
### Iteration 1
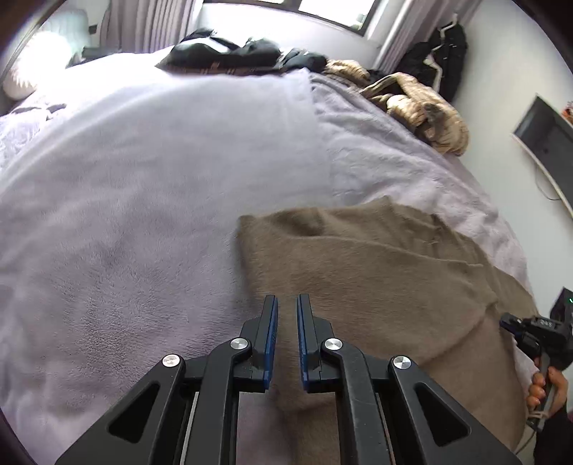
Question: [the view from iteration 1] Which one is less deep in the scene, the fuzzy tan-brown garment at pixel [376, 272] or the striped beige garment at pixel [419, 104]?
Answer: Of the fuzzy tan-brown garment at pixel [376, 272] and the striped beige garment at pixel [419, 104], nearest the camera position is the fuzzy tan-brown garment.


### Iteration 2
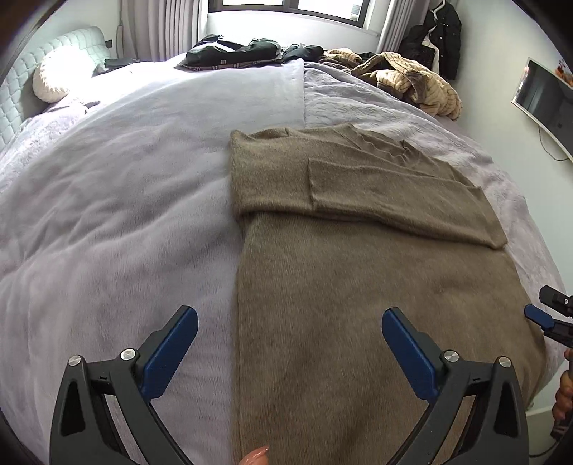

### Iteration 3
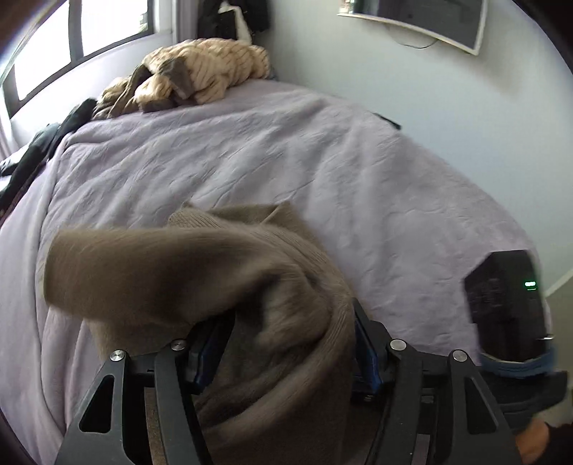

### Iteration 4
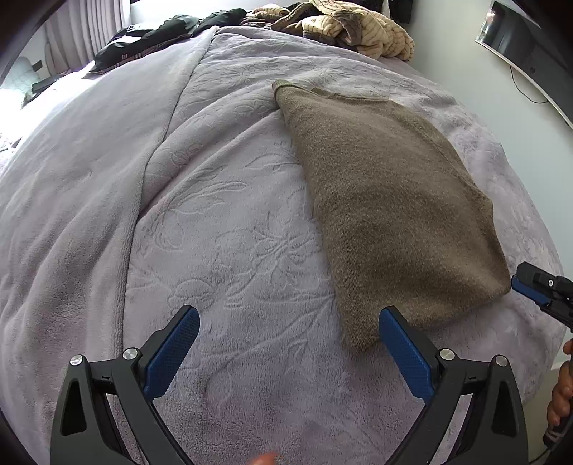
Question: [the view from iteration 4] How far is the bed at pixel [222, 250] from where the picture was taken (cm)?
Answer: Seen from the camera, the bed at pixel [222, 250] lies at a depth of 15.1 centimetres.

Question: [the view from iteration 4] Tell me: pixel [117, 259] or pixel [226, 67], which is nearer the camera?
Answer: When pixel [117, 259] and pixel [226, 67] are compared by distance to the camera, the closer is pixel [117, 259].

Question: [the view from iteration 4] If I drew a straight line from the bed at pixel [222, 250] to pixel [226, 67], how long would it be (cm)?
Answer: The vector from the bed at pixel [222, 250] to pixel [226, 67] has a length of 34.4 centimetres.

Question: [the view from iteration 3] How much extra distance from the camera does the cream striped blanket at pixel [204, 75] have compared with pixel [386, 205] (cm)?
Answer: The depth offset of the cream striped blanket at pixel [204, 75] relative to pixel [386, 205] is 13.4 centimetres.

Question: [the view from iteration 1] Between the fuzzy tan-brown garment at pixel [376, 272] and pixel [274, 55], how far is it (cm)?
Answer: The distance separating pixel [274, 55] and the fuzzy tan-brown garment at pixel [376, 272] is roughly 70.6 centimetres.

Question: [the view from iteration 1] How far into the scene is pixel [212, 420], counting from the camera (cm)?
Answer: The range from the camera to pixel [212, 420] is 4.1 centimetres.

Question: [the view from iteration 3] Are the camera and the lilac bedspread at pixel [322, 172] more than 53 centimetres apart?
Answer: No

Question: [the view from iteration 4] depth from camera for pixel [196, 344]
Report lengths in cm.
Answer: The photo places pixel [196, 344] at a depth of 11.7 centimetres.

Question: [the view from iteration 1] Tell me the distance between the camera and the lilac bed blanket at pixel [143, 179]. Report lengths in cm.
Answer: The photo places the lilac bed blanket at pixel [143, 179] at a depth of 17.8 centimetres.

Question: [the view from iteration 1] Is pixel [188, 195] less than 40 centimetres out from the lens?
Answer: Yes

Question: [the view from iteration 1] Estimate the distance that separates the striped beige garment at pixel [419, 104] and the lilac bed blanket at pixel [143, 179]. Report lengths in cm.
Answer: The actual distance between the striped beige garment at pixel [419, 104] and the lilac bed blanket at pixel [143, 179] is close to 75.0 centimetres.

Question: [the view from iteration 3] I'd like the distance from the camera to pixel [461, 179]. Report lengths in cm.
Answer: Pixel [461, 179] appears at a camera distance of 30.5 centimetres.

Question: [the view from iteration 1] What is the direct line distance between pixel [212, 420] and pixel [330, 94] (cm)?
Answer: Going straight from pixel [212, 420] to pixel [330, 94] covers 66.9 centimetres.

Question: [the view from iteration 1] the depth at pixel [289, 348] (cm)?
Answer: The scene depth at pixel [289, 348] is 12.5 centimetres.

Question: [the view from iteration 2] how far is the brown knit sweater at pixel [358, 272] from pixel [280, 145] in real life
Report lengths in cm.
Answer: Straight-line distance, pixel [280, 145] to the brown knit sweater at pixel [358, 272]: 18.5 centimetres.

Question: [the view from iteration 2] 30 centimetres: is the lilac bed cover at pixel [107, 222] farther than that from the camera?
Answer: No

